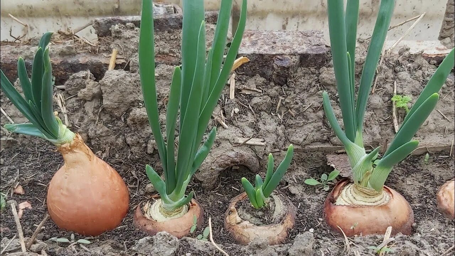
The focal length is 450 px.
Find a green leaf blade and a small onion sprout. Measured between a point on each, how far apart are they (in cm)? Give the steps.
Green leaf blade: pixel (192, 114), depth ≈ 35.0 cm
Small onion sprout: pixel (269, 181), depth ≈ 40.5 cm
Difference across the image ≈ 8.7 cm
Depth difference = 40.5 - 35.0 = 5.5 cm
Straight-line distance = √(difference across the image² + depth difference²) = √(8.7² + 5.5²) = 10.3 cm
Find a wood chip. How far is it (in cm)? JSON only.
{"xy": [250, 141], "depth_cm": 47.4}
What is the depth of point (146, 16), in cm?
32.7
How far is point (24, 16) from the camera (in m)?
0.594
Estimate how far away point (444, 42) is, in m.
0.572
